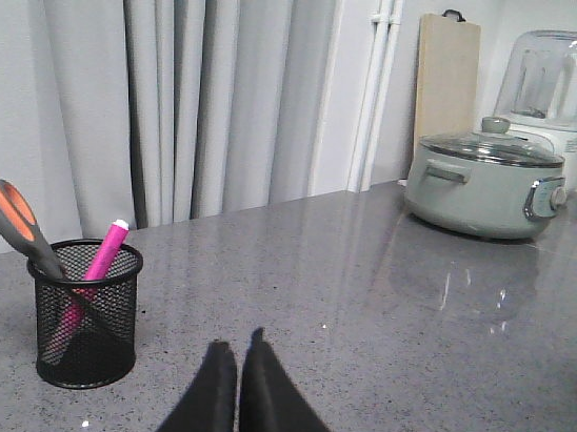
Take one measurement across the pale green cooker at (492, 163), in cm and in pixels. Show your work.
Actual span ≈ 20.7 cm
Endpoints: (475, 234), (504, 119)
Span in pixels = sqrt((504 - 475)^2 + (234 - 119)^2) = 119 px
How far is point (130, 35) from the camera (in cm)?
66.0
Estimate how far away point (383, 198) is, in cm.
104.2
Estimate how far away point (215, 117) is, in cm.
79.0
